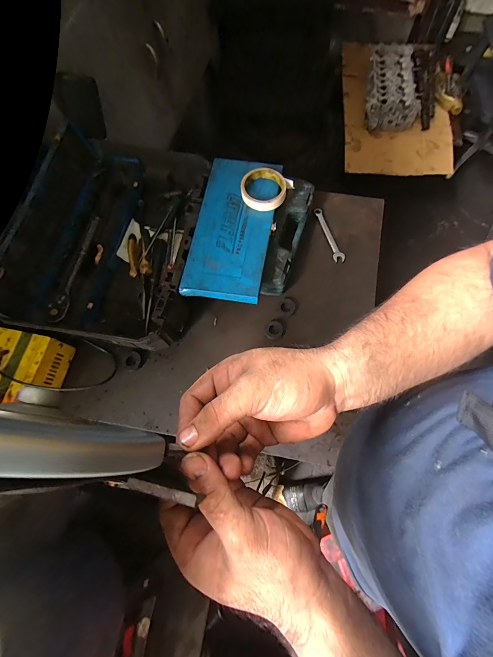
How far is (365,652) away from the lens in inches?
6.06

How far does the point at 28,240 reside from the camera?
23.49 inches

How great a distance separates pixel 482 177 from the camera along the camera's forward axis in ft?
4.932

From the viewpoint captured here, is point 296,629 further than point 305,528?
No

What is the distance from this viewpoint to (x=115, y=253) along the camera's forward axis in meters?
0.652

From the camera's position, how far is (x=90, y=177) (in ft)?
2.271

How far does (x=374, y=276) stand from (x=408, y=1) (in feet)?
5.983

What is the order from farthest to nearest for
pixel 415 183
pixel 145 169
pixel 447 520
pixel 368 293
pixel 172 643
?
pixel 415 183, pixel 145 169, pixel 368 293, pixel 172 643, pixel 447 520

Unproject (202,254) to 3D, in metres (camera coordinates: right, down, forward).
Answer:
(-0.078, -0.138, 0.568)

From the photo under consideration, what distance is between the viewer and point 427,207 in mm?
1552

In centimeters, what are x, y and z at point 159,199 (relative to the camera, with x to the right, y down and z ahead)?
(-19.8, -30.1, 72.4)

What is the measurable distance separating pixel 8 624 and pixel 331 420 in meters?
0.182

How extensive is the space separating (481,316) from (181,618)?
0.355 meters

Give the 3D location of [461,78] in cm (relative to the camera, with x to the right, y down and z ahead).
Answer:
(107.3, -122.6, 139.8)

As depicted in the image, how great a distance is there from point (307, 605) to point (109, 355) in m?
0.544

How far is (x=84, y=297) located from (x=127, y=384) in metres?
0.205

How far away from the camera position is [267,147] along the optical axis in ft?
6.065

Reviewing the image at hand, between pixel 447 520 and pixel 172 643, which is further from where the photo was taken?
pixel 172 643

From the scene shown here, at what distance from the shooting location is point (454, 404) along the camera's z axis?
9.22 inches

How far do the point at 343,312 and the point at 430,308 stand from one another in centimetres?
36.3

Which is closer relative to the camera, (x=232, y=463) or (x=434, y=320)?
(x=232, y=463)

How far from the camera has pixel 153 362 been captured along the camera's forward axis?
0.583 metres

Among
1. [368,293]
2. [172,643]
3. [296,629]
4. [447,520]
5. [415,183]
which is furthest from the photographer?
[415,183]
